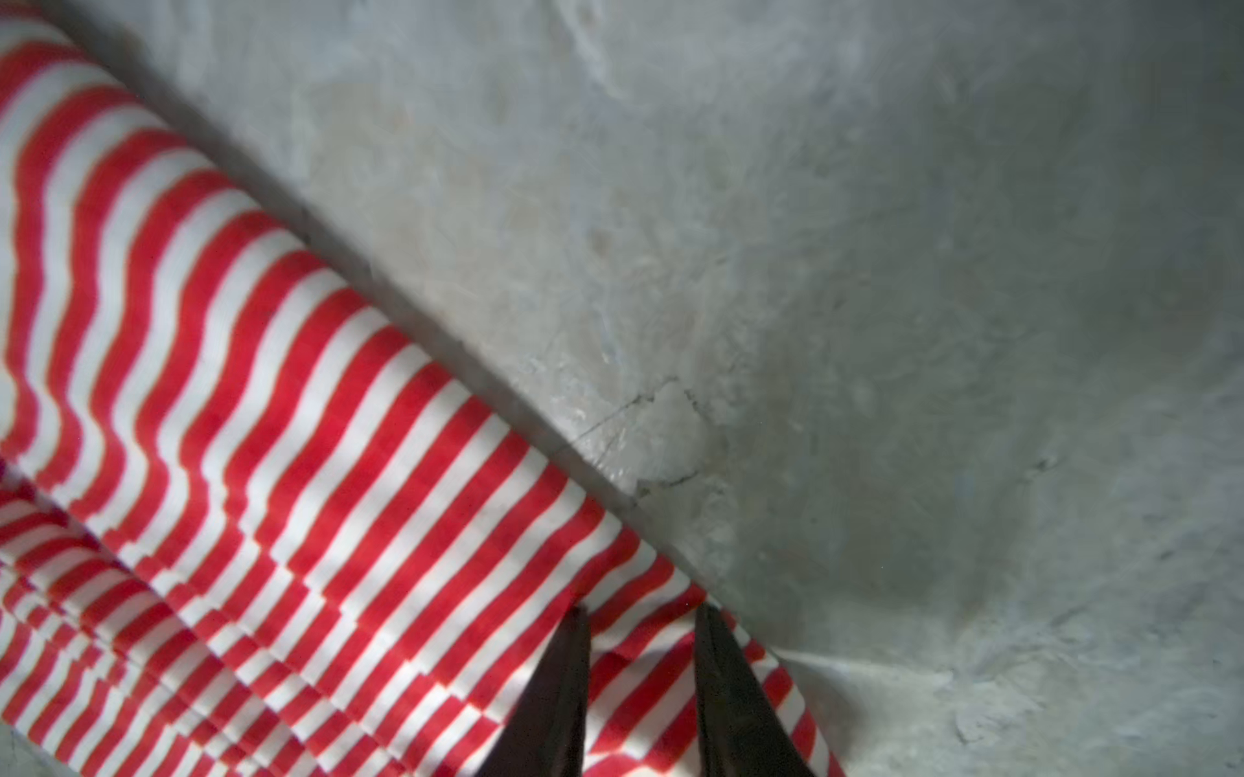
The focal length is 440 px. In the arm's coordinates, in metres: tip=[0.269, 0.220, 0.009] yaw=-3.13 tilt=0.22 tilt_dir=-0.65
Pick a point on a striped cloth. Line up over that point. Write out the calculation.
Striped cloth: at (303, 471)
Going straight down, the gripper lands at: (634, 632)
Error right in the image: about -0.064 m
Error up in the image: about 0.036 m
Image right, in the arm's axes = (cos(yaw), sin(yaw)) = (cos(-3.13), sin(-3.13)) = (-1.000, -0.012)
Image up, in the arm's axes = (-sin(yaw), cos(yaw)) = (0.012, -1.000)
Move = error right * image right + error up * image up = -0.064 * (-1.000, -0.012) + 0.036 * (0.012, -1.000) = (0.064, -0.035) m
New position = tip + move = (0.269, 0.220) + (0.064, -0.035) = (0.333, 0.185) m
Length of the move = sqrt(0.064^2 + (-0.035)^2) = 0.073 m
Lined up to begin with (within 0.02 m)? 0.073 >= 0.02, so no
